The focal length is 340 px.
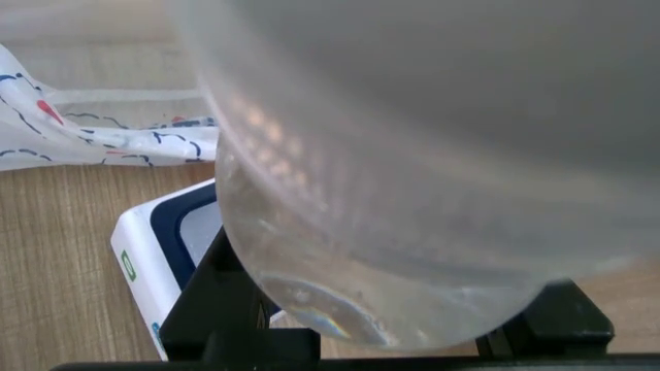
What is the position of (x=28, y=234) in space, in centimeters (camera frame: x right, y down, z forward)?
(-17.3, 2.9, 19.2)

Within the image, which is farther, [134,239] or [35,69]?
[35,69]

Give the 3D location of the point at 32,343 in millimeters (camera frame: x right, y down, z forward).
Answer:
(-155, 83, 175)

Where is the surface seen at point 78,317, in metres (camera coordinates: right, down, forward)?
(-0.141, 0.075, 0.188)

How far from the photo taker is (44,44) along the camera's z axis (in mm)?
233

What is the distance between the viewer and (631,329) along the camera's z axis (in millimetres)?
325

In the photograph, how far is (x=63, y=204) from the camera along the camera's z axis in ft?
0.68

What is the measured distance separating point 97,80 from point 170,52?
6.5 cm

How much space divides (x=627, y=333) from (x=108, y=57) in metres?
0.52

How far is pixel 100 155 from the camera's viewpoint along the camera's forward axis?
195mm

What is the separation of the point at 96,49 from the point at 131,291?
7.07 inches

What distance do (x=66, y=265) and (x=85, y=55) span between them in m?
0.15

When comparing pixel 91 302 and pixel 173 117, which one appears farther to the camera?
pixel 173 117

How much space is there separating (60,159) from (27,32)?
0.10 meters

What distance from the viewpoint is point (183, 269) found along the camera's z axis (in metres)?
0.18

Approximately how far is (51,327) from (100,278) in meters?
0.03

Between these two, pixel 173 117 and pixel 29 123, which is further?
pixel 173 117

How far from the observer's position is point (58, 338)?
180 mm

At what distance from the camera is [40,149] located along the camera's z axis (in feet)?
0.61

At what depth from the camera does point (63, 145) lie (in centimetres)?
18.3

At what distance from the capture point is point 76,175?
0.22m
